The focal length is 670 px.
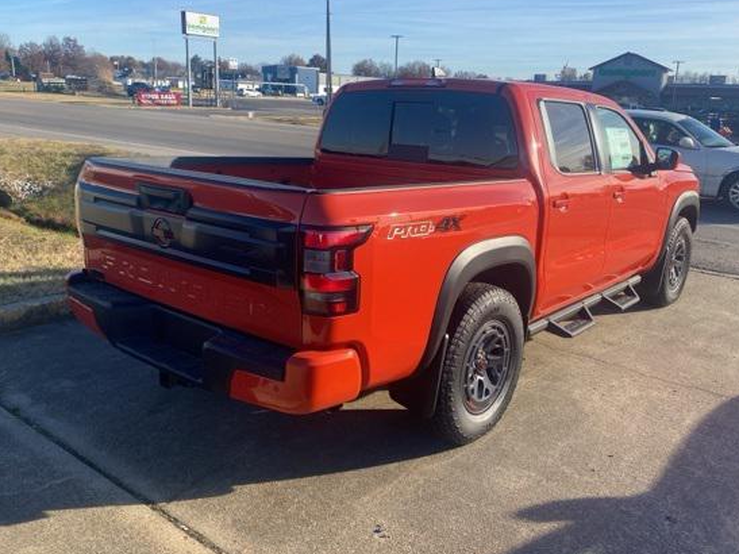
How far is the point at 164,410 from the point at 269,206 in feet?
5.97

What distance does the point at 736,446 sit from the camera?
3795 mm

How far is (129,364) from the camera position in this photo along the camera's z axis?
4636mm

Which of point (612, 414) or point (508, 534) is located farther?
point (612, 414)

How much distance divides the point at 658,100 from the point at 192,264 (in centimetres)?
5418

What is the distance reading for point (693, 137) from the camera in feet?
37.5

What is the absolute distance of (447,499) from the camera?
326cm

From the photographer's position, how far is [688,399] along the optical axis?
439 cm

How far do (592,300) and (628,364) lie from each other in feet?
1.83

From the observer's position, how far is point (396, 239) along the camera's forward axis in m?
2.92

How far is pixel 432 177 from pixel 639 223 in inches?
79.5

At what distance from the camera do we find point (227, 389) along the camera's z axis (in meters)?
3.01

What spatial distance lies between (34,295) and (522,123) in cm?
401

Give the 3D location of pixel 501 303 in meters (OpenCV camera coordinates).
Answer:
(0.72, 0.14, 3.66)

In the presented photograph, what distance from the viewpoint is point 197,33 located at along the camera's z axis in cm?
6346

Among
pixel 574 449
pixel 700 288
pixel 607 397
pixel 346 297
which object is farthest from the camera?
pixel 700 288

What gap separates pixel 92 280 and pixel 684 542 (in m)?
3.44

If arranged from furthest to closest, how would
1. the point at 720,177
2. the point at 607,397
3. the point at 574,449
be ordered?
the point at 720,177 → the point at 607,397 → the point at 574,449

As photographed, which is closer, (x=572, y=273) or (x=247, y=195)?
(x=247, y=195)

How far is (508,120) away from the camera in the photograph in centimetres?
402

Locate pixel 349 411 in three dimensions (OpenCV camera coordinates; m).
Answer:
(-0.12, 0.82, 4.15)

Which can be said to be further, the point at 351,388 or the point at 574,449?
the point at 574,449

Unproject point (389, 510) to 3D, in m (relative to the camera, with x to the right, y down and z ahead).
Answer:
(0.10, 1.09, 3.17)
